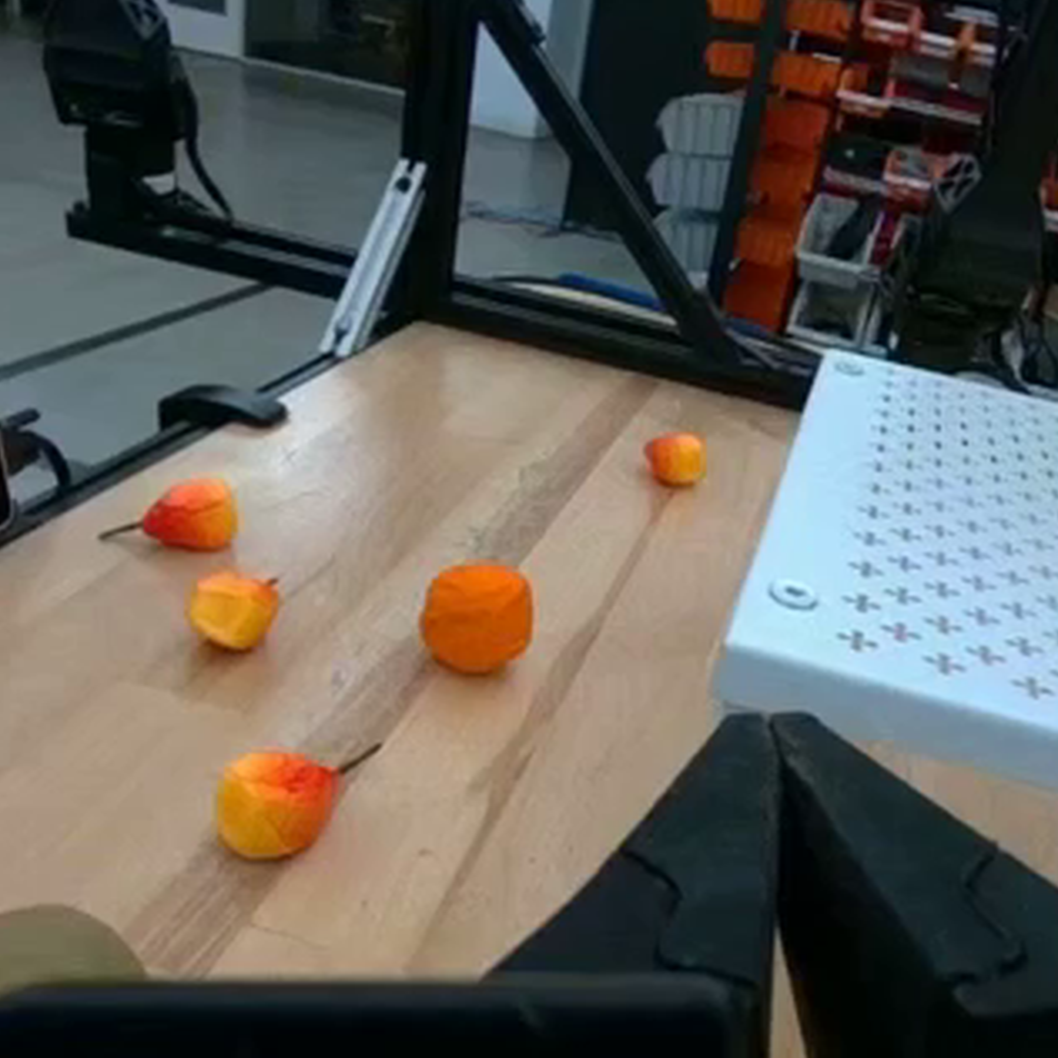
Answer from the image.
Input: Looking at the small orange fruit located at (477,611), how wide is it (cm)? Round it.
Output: 4 cm
